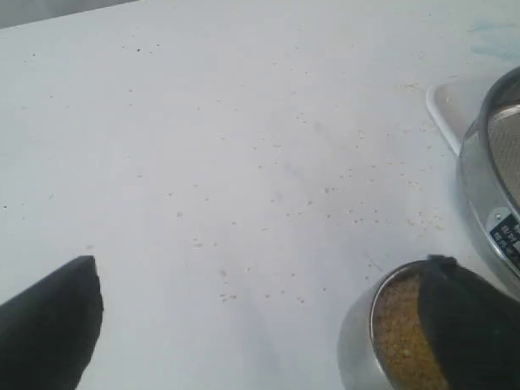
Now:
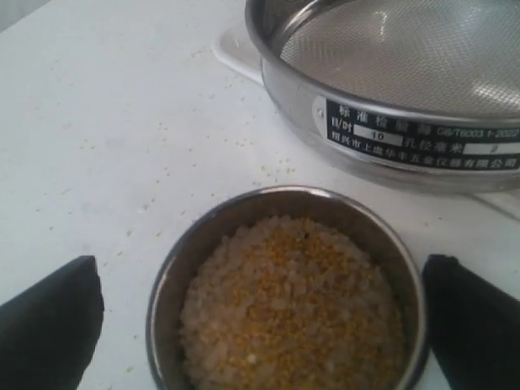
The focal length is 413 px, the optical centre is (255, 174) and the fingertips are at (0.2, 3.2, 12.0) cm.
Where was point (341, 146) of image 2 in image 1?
[496, 244]
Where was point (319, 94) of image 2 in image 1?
[507, 206]
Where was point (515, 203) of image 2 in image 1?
out of view
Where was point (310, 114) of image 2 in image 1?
[488, 210]
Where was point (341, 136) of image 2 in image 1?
[501, 239]
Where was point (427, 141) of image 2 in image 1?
out of view
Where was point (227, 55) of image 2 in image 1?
[435, 106]
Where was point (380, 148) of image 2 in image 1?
out of view
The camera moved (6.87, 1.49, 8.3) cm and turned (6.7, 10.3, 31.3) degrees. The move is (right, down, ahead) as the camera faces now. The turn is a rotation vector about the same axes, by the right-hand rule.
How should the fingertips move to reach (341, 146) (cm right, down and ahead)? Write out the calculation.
In image 1: (496, 244)
Lens distortion: small
Without the rotation = (496, 244) rotated by (-6.7, -10.3, -31.3) degrees = (423, 177)
Parallax in x = 423 - 341 = 82 px
Pixels from centre = 423 - 255 = 168 px
Depth = (focal length * move right - pixels from centre * move ahead) / parallax = (413 * 6.87 - 168 * 8.3) / 82 = (2837.31 - 1394.4) / 82 = 1442.91 / 82 = 17.6 cm
Right of the camera = (x - centre x) * depth / focal length = (341 - 255) * 17.6 / 413 = 3.7 cm
Down from the camera = (y - centre y) * depth / focal length = (146 - 174) * 17.6 / 413 = -1.2 cm
Offset = (right, down, depth) - fingertips = (3.7, -1.2, 17.6) - (0.2, 3.2, 12.0) = (3.5, -4.4, 5.6) cm
Between the fingers? no
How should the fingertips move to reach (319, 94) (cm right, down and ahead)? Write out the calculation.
In image 1: (507, 206)
Lens distortion: small
Without the rotation = (507, 206) rotated by (-6.7, -10.3, -31.3) degrees = (411, 142)
Parallax in x = 411 - 319 = 92 px
Pixels from centre = 411 - 255 = 156 px
Depth = (focal length * move right - pixels from centre * move ahead) / parallax = (413 * 6.87 - 156 * 8.3) / 92 = (2837.31 - 1294.8) / 92 = 1542.51 / 92 = 16.8 cm
Right of the camera = (x - centre x) * depth / focal length = (319 - 255) * 16.8 / 413 = 2.6 cm
Down from the camera = (y - centre y) * depth / focal length = (94 - 174) * 16.8 / 413 = -3.3 cm
Offset = (right, down, depth) - fingertips = (2.6, -3.3, 16.8) - (0.2, 3.2, 12.0) = (2.4, -6.5, 4.8) cm
Between the fingers? no
